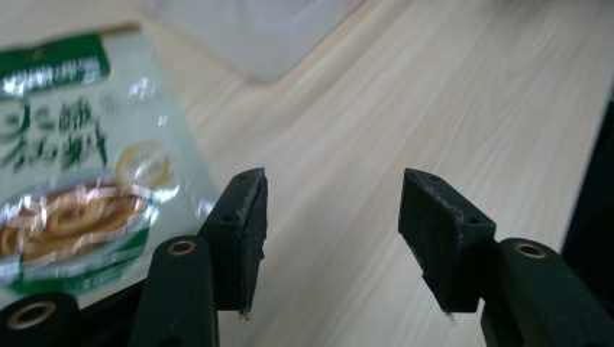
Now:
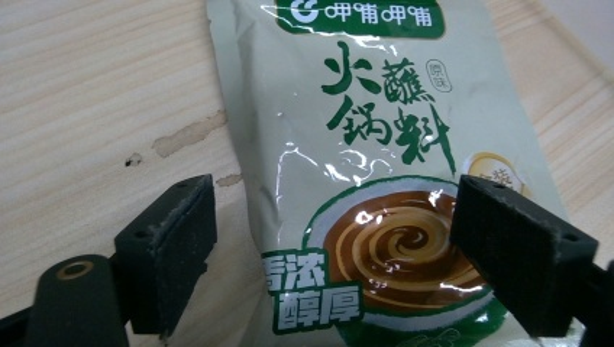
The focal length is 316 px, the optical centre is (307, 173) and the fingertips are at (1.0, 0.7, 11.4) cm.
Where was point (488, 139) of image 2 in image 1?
[144, 134]
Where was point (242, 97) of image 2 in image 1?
out of view
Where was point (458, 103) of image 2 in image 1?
[122, 116]
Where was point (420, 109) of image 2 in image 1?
[87, 128]
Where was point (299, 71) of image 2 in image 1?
out of view
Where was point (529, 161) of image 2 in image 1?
[178, 140]
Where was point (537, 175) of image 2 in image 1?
[184, 148]
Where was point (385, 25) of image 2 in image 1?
[59, 78]
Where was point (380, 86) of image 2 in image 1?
[55, 122]
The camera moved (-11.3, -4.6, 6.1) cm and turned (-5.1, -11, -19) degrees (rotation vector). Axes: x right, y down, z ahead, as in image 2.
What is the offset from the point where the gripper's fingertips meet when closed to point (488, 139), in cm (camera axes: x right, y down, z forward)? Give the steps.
Match in image 1: (144, 134)
Lens distortion: small
Corrected for the turn = (144, 134) rotated by (5.1, 11, 19) degrees = (236, 70)
Shift in x = 236 − 488 = -252 px
Pixels from centre = 236 − 307 = -71 px
Depth = (focal length × move right − pixels from centre × move ahead) / shift = (316 × (-11.3) − (-71) × 6.1) / (-252) = (-3570.8 − (-433.1)) / (-252) = -3137.7 / (-252) = 12.5 cm
Right of the camera ≈ 7.3 cm
Down from the camera ≈ -1.4 cm
Offset = (right, down, depth) − fingertips = (7.3, -1.4, 12.5) − (1.0, 0.7, 11.4) = (6.3, -2.1, 1.1) cm
Between the fingers? no
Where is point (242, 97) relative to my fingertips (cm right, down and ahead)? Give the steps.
Match in image 1: out of view, so can't triangulate
Estimated depth ≈ 11.9 cm
Right of the camera = (x − centre x) × depth / focal length = (242 − 307) × 11.9 / 316 = -2.4 cm
Down from the camera = (y − centre y) × depth / focal length = (97 − 173) × 11.9 / 316 = -2.9 cm
Offset = (right, down, depth) − fingertips = (-2.4, -2.9, 11.9) − (1.0, 0.7, 11.4) = (-3.4, -3.6, 0.5) cm
Between the fingers? no
